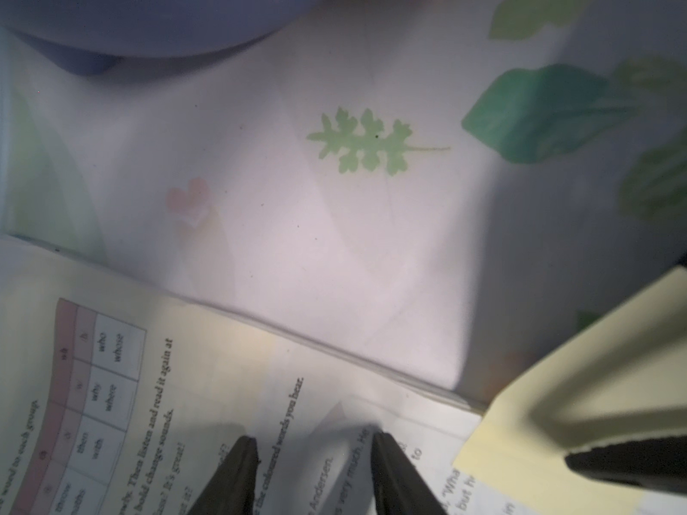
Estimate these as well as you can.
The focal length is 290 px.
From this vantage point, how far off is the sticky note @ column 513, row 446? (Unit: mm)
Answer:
95 mm
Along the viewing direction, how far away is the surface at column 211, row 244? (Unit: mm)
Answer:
100 mm
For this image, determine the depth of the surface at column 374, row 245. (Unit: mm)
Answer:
100 mm
